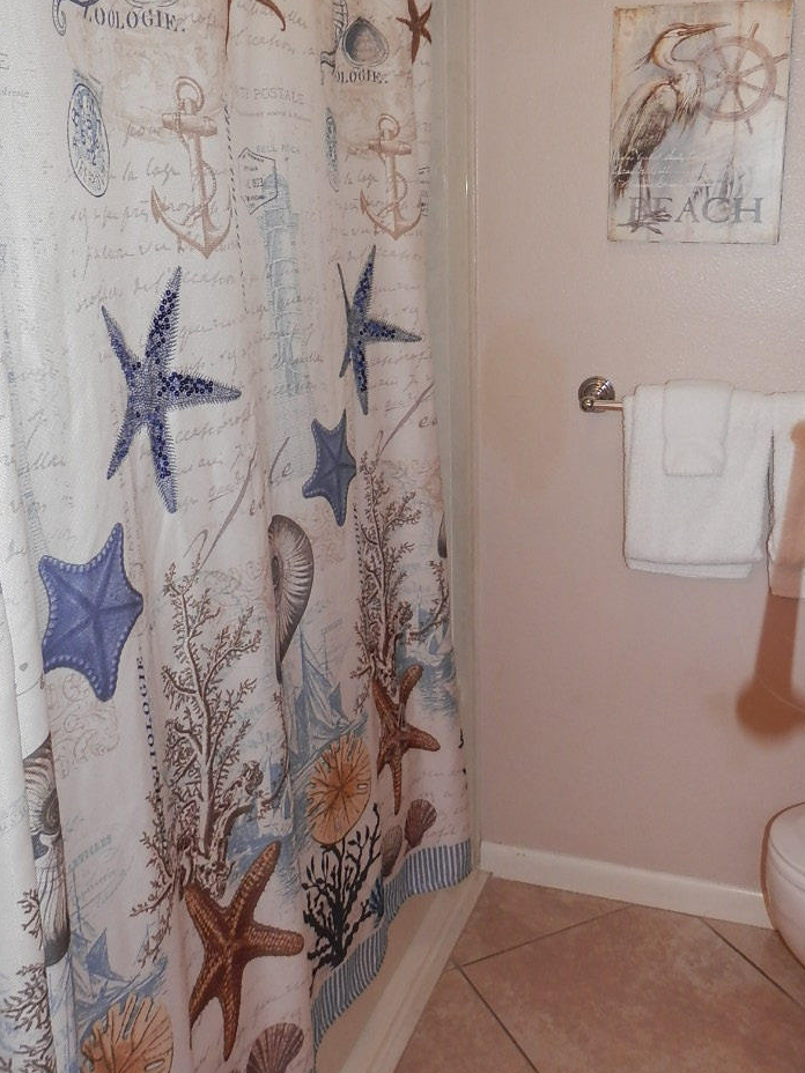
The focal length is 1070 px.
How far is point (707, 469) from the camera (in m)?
1.925
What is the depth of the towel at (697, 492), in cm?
196.8
